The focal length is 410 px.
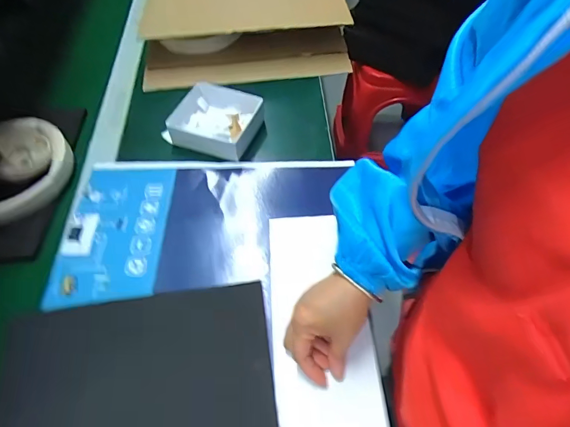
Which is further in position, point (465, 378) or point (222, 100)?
point (222, 100)

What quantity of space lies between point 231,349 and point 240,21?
1.18 metres

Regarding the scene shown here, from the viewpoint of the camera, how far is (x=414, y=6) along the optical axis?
0.92 meters

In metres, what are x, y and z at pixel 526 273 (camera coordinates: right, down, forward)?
(0.108, 0.027, 0.183)

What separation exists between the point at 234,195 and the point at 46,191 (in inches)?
8.90

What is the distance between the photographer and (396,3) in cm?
92.0

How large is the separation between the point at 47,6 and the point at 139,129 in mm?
640

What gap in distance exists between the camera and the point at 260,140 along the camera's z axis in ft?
1.88

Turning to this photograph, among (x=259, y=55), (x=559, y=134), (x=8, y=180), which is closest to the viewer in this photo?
(x=559, y=134)

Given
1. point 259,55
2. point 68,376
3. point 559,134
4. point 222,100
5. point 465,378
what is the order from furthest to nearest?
point 259,55 → point 222,100 → point 68,376 → point 465,378 → point 559,134

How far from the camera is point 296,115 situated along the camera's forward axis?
67.4 centimetres

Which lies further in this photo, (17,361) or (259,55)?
(259,55)

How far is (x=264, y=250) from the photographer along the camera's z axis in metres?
0.48

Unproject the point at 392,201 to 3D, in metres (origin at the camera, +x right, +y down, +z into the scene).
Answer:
(0.089, -0.010, 0.339)

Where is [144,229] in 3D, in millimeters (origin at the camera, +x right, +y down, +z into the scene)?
(-169, 19, 490)

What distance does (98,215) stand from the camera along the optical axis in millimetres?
495

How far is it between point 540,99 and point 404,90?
1058mm

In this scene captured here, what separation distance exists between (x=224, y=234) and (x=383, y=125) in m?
1.17

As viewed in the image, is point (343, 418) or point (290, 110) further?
point (290, 110)

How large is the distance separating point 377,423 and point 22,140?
556 millimetres

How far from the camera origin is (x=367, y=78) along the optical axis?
3.783 ft

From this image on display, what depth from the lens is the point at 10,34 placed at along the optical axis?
3.546 ft

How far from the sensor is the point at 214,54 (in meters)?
0.67
